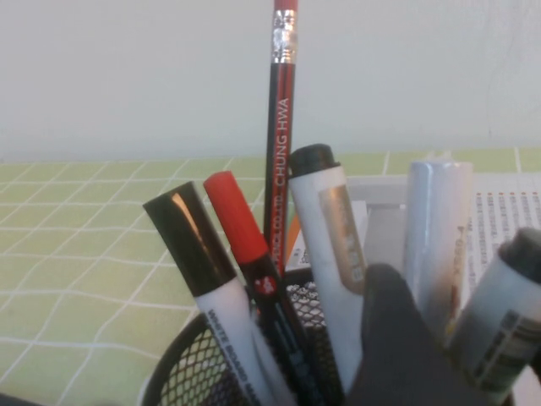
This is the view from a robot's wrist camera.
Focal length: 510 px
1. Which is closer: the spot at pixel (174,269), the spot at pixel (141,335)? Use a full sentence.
The nearer to the camera, of the spot at pixel (174,269) and the spot at pixel (141,335), is the spot at pixel (141,335).
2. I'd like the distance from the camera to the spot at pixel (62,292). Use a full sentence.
The range from the camera to the spot at pixel (62,292) is 0.35 m.
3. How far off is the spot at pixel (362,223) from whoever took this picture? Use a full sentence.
The camera sees the spot at pixel (362,223) at a depth of 0.34 m.
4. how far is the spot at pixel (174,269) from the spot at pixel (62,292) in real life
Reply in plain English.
Straight-line distance, the spot at pixel (62,292) to the spot at pixel (174,269): 0.08 m.
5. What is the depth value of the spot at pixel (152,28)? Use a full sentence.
The camera is separated from the spot at pixel (152,28) by 0.46 m.
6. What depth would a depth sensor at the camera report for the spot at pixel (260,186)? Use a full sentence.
The distance between the lens and the spot at pixel (260,186) is 0.43 m.
